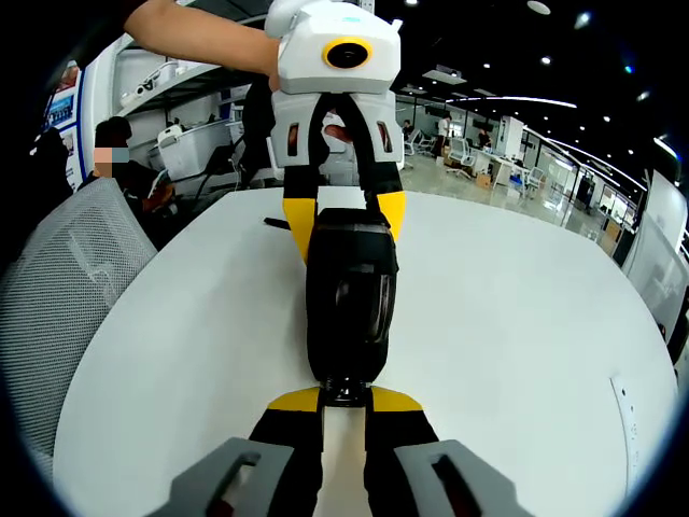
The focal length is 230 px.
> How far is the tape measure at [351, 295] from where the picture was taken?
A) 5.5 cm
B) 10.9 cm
B) 10.9 cm
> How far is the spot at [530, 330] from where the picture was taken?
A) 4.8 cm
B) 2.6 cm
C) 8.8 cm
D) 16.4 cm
D) 16.4 cm
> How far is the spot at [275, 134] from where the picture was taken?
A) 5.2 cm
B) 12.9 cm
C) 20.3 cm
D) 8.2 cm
B) 12.9 cm
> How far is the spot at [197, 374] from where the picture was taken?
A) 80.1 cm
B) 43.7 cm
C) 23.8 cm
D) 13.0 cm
D) 13.0 cm
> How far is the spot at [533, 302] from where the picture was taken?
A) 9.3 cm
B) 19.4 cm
B) 19.4 cm
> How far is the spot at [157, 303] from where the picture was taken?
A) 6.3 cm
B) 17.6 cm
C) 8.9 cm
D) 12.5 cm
B) 17.6 cm
